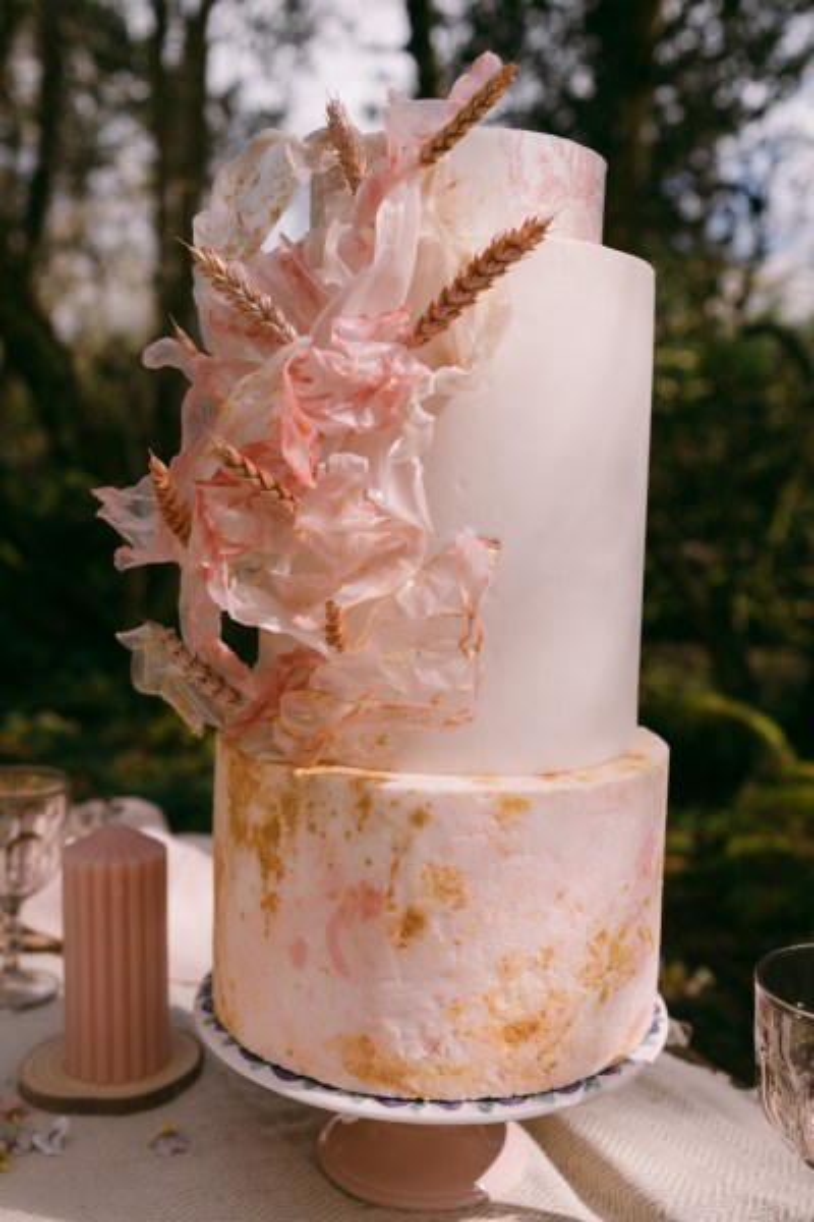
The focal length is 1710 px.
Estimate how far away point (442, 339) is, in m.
0.75
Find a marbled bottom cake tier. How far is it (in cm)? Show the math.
Position in the image: (438, 921)
Endpoints: (218, 925), (658, 917)
Apparent size = sqrt((658 - 218)^2 + (925 - 917)^2) = 440 px
True size ≈ 19.7 cm
Depth = focal length * true size / apparent size = 1710 * 19.7 / 440 = 76.6 cm
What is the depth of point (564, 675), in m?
0.78
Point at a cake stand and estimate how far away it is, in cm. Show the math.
Position in the image: (420, 1127)
Endpoints: (200, 1037), (648, 1062)
Apparent size = sqrt((648 - 200)^2 + (1062 - 1037)^2) = 449 px
True size ≈ 21.9 cm
Depth = focal length * true size / apparent size = 1710 * 21.9 / 449 = 83.4 cm
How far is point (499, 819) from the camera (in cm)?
75.4
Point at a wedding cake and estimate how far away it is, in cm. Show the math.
Position in the image: (418, 601)
Endpoints: (393, 104), (442, 1098)
Apparent size = sqrt((442 - 393)^2 + (1098 - 104)^2) = 995 px
True size ≈ 44.4 cm
Depth = focal length * true size / apparent size = 1710 * 44.4 / 995 = 76.3 cm
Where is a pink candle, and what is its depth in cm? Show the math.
Position in the image: (114, 956)
Endpoints: (114, 825), (114, 1082)
Apparent size = 1082 - 825 = 257 px
True size ≈ 13.7 cm
Depth = focal length * true size / apparent size = 1710 * 13.7 / 257 = 91.2 cm
